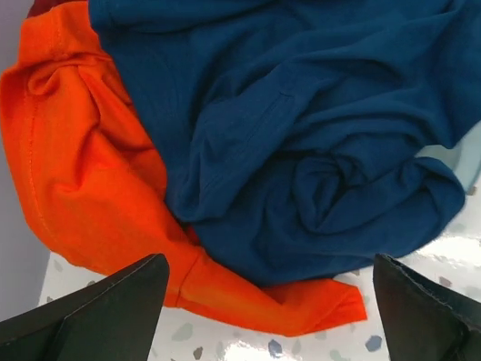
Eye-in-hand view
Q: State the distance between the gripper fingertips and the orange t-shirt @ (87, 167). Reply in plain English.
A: Measured from the fingertips, the orange t-shirt @ (87, 167) is 17.3 cm away.
